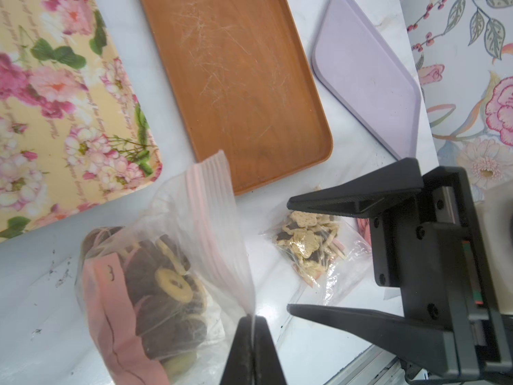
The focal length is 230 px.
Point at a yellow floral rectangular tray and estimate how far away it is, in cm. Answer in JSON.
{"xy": [41, 143], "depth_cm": 18.5}
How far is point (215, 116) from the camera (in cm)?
26.9
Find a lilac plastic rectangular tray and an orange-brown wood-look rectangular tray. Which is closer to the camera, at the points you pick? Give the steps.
Lilac plastic rectangular tray: at (358, 67), depth ≈ 44.2 cm
Orange-brown wood-look rectangular tray: at (228, 45), depth ≈ 29.4 cm
Compare the depths: 29.4 < 44.2
Closer to the camera: orange-brown wood-look rectangular tray
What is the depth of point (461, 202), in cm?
12.7
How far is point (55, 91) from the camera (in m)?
0.194
